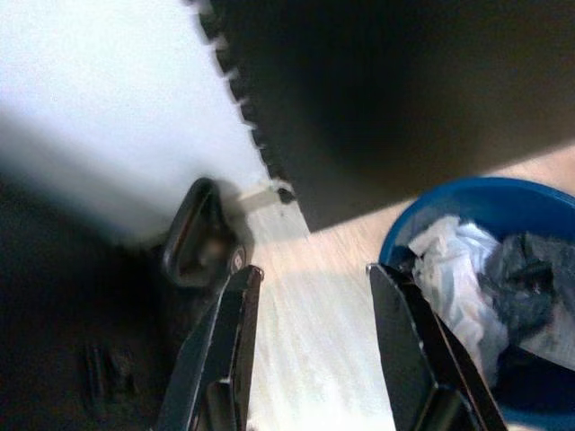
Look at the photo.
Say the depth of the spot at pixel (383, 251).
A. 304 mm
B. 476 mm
B. 476 mm
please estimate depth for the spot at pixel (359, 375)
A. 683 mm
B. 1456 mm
A. 683 mm
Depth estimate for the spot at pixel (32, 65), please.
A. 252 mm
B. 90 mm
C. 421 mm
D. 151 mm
C. 421 mm
